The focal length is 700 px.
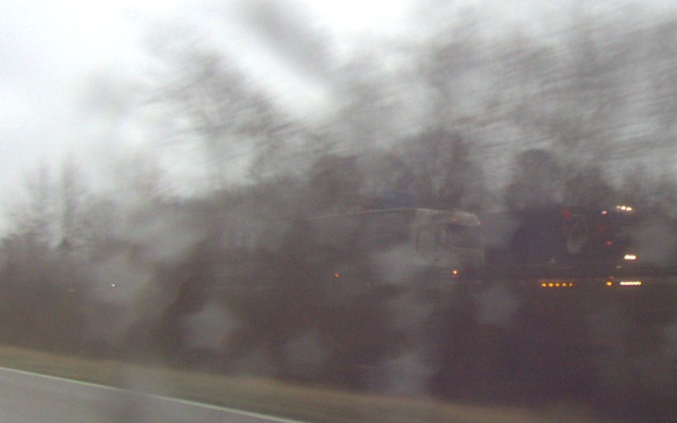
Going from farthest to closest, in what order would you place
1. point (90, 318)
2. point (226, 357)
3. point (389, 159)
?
point (90, 318) > point (226, 357) > point (389, 159)

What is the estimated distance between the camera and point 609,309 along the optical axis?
1118cm

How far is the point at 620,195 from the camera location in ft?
36.5

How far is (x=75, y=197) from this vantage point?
3049 cm

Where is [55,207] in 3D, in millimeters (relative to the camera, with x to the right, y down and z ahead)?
(-10893, -41, 29648)

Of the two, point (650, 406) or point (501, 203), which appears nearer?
point (650, 406)

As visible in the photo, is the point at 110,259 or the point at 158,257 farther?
the point at 110,259

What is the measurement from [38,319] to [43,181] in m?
5.36

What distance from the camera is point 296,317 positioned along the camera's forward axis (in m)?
15.8

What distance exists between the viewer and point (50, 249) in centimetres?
3073

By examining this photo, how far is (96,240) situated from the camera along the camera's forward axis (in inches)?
1194

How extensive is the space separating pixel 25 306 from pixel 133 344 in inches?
302

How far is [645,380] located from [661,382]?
0.24 meters

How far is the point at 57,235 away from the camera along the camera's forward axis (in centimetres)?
3191

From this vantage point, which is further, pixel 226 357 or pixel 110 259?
pixel 110 259

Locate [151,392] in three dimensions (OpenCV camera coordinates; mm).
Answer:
(-2849, 2749, 11165)

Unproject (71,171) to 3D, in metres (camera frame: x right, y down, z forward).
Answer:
(-10.67, -1.47, 30.93)

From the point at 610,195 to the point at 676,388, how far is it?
3.21 metres

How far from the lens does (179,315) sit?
19755mm

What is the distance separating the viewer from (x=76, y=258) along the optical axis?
3091 centimetres

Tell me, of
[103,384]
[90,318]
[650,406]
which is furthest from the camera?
[90,318]

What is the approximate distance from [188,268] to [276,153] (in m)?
4.89

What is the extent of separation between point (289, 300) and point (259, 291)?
162 cm
